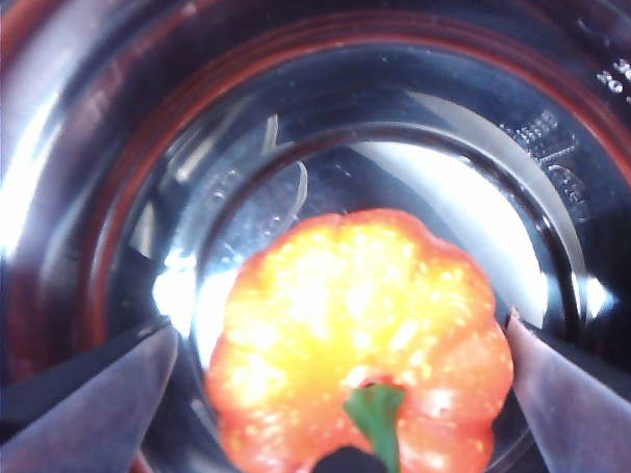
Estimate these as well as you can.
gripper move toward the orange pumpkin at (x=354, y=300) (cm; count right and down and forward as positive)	+0, -2, -3
